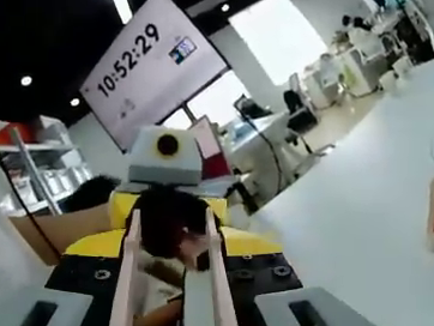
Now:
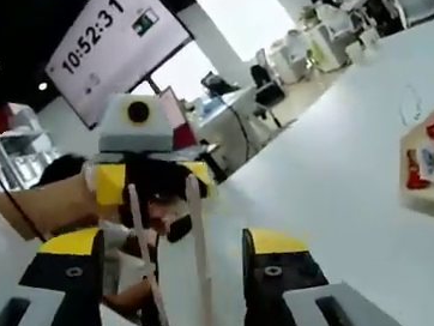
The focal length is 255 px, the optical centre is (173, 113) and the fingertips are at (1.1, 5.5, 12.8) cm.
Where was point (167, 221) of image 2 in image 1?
[194, 254]
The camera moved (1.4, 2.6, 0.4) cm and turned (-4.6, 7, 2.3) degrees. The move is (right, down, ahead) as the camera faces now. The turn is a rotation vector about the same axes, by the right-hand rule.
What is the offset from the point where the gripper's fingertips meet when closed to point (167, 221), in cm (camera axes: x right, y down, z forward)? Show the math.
In image 1: (194, 254)
Lens distortion: too large to triangulate
Depth ≈ 27.4 cm
Right of the camera ≈ -0.7 cm
Down from the camera ≈ 12.4 cm
From the fingertips = (right, down, depth) - fingertips = (-0.7, 12.4, 27.4) - (1.1, 5.5, 12.8) = (-1.8, 6.9, 14.6) cm
If I closed now, would that point be between the fingertips? no
